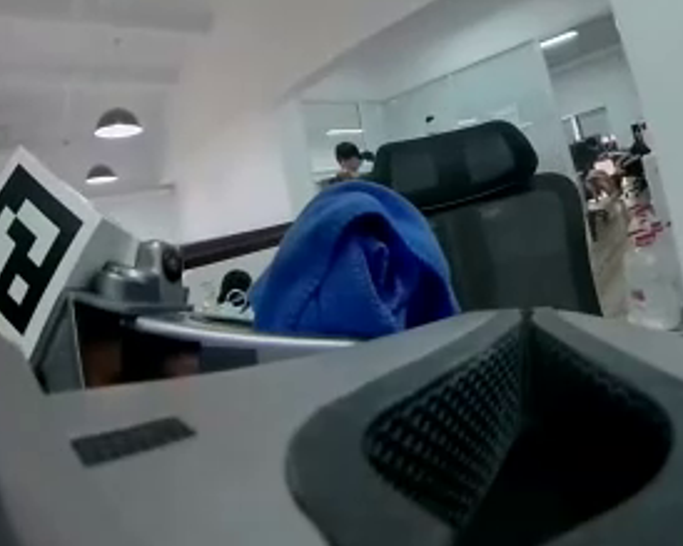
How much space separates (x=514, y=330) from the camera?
0.326 feet

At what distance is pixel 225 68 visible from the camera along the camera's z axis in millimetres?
4449

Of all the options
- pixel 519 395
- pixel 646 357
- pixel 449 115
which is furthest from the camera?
pixel 449 115

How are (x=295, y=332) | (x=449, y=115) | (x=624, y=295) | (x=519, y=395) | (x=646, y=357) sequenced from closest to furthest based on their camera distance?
(x=646, y=357)
(x=519, y=395)
(x=295, y=332)
(x=624, y=295)
(x=449, y=115)

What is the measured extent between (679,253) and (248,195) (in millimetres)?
4270

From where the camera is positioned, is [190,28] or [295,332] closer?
[295,332]

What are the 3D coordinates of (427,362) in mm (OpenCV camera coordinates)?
(18, 20, 87)

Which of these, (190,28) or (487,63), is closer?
(487,63)

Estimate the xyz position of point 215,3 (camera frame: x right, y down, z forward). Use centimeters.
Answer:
(-178.0, -291.7, 407.3)

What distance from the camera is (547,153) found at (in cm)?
343.9

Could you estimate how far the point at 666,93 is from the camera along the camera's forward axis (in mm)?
1082

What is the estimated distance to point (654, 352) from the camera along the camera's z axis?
6.6cm

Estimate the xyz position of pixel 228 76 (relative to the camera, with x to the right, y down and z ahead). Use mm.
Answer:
(-1499, -2162, 4416)

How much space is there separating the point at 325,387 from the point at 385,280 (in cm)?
11.4

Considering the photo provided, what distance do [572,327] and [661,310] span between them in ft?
6.70

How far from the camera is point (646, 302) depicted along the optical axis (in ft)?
5.07

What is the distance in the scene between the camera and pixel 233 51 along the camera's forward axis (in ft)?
13.79

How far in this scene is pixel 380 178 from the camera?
0.76m

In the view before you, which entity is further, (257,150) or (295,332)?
(257,150)

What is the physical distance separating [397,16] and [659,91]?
1.75 m

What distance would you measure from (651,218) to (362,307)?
2481mm

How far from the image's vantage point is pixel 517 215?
75.6 cm

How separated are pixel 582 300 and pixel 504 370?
2.515ft
